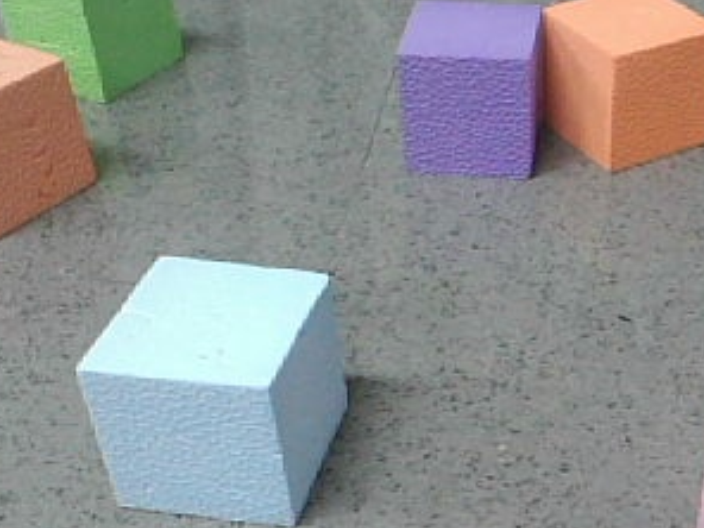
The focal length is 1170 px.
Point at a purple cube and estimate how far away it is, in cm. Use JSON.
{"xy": [469, 55], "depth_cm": 51.1}
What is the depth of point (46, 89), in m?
0.50
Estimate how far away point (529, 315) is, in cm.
46.4
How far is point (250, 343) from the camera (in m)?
0.36
